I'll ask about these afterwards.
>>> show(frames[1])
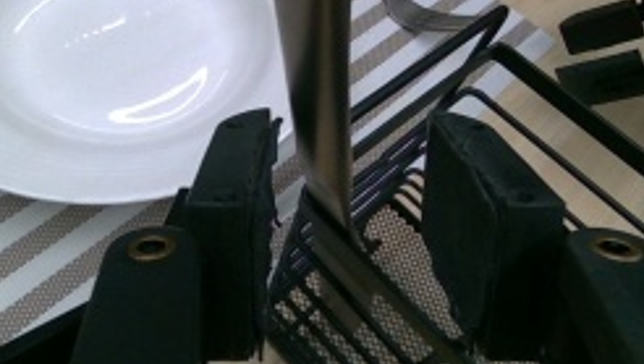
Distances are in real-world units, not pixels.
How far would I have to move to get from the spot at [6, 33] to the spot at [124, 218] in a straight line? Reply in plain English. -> I get 11.8 cm.
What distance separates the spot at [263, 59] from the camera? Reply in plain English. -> It's 28.7 cm away.
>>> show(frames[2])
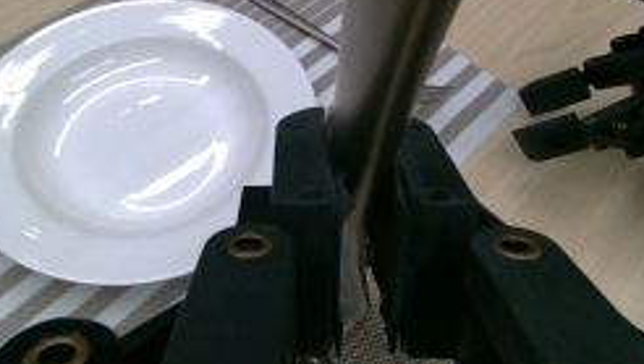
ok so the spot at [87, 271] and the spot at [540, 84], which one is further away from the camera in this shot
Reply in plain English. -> Looks like the spot at [540, 84].
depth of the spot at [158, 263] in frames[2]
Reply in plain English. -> I'd say 29.0 cm.
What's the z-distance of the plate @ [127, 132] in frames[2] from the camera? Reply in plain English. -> Close to 36.1 cm.
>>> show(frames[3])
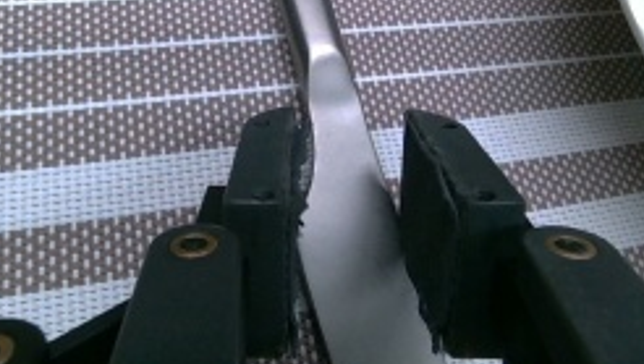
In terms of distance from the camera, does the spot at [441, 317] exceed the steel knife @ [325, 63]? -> no
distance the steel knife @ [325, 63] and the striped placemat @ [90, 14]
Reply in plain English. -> Somewhere around 5.3 cm.
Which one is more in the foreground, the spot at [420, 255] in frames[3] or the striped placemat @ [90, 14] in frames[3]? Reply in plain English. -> The spot at [420, 255] in frames[3] is closer.
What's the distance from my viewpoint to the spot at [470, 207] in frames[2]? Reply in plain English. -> Looks like 7.8 cm.
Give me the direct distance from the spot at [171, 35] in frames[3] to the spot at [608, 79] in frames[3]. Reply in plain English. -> Straight line: 10.4 cm.
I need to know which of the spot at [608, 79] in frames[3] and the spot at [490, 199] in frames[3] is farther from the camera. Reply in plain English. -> The spot at [608, 79] in frames[3], by depth.
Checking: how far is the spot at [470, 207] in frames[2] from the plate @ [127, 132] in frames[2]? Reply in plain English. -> Roughly 32.0 cm.
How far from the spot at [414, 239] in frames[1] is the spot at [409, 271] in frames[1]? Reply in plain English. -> Just about 1.6 cm.
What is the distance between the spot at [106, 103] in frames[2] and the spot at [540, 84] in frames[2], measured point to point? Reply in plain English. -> Close to 29.1 cm.
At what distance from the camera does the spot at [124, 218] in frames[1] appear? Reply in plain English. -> Estimated at 25.3 cm.
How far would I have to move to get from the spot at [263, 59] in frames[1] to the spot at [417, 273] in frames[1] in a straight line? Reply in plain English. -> 13.0 cm
